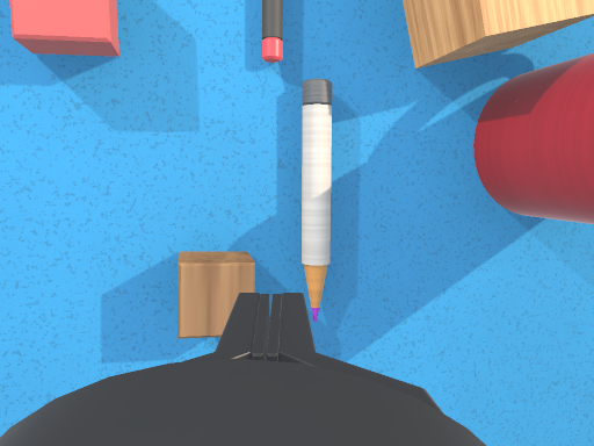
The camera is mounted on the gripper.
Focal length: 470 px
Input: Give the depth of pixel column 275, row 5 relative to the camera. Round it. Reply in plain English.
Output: It's about 19 centimeters away.
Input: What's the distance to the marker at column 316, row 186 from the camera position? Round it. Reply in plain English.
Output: Depth: 20 centimeters.
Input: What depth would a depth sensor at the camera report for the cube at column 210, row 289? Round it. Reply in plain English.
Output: 18 centimeters from the camera.
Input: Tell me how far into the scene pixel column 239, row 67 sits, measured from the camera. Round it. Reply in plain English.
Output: It's roughly 20 centimeters from the lens.
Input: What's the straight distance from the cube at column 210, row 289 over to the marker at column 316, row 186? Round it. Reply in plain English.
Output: My estimate is 6 centimeters.
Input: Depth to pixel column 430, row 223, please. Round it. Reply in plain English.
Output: About 23 centimeters.
